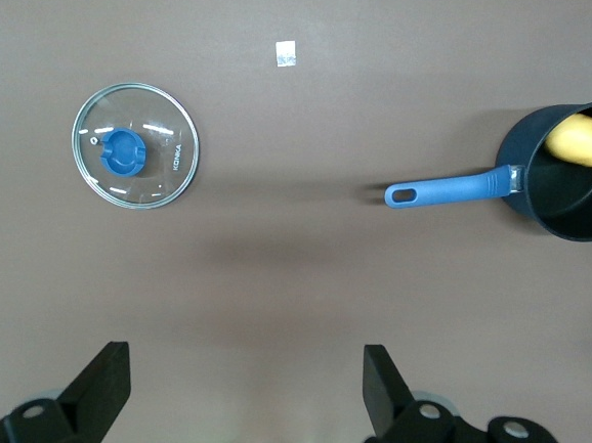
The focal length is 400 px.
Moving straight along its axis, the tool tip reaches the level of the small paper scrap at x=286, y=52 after 36.7 centimetres.
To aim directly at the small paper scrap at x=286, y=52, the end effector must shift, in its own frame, up.
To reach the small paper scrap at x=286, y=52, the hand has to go right.
